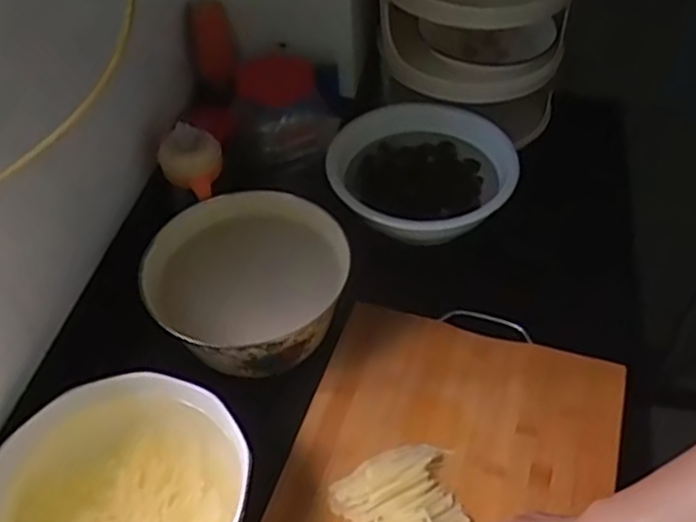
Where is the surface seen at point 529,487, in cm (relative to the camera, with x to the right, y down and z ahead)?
(16.3, 20.3, 64.5)

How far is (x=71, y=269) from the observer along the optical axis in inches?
29.38

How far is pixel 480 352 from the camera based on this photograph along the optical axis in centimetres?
73.7

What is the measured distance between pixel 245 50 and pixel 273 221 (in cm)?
30.6

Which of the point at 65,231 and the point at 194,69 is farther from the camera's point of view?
the point at 194,69

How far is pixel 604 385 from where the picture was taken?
71.8 cm

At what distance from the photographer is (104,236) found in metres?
0.78

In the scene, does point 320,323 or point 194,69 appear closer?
point 320,323

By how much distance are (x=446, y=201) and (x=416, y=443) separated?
0.38 meters

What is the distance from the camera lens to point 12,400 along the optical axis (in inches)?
27.98

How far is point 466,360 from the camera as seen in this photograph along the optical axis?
731 millimetres

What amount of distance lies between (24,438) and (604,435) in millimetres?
521

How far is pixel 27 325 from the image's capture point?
713 millimetres

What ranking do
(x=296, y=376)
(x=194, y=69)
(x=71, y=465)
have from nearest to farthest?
1. (x=71, y=465)
2. (x=296, y=376)
3. (x=194, y=69)

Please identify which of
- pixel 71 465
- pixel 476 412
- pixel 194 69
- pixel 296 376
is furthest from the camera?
pixel 194 69

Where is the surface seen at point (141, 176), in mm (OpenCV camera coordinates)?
(-226, -92, 814)

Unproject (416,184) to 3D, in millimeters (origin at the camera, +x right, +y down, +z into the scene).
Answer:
(90, -101, 955)

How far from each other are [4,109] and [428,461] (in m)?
0.47

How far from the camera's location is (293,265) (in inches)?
30.05

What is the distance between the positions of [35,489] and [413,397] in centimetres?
34.0

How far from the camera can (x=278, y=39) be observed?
907 millimetres

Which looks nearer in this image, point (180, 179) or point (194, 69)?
point (180, 179)

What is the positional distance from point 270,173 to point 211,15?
21.0 cm
